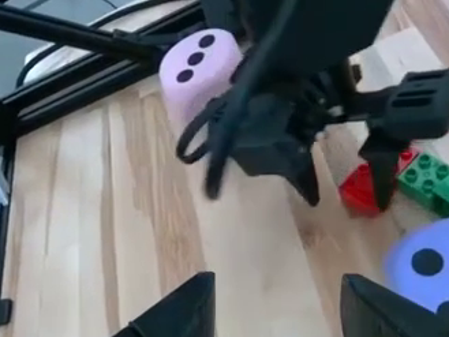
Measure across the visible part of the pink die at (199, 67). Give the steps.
Physical span ≈ 8.3 cm
Opposite edges: (165, 98), (234, 38)
Apparent span = √((234 − 165)² + (98 − 38)²) = 91 px
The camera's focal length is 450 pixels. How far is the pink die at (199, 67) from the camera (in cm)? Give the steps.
Distance from the camera = focal length × physical span / apparent span = 450 × 8.3 / 91 = 41.0 cm
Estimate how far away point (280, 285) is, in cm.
36.2
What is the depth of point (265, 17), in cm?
19.2
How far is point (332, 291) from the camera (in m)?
0.345
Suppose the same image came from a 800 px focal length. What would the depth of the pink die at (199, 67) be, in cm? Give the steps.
Distance from the camera = focal length × physical span / apparent span = 800 × 8.3 / 91 = 73.0 cm
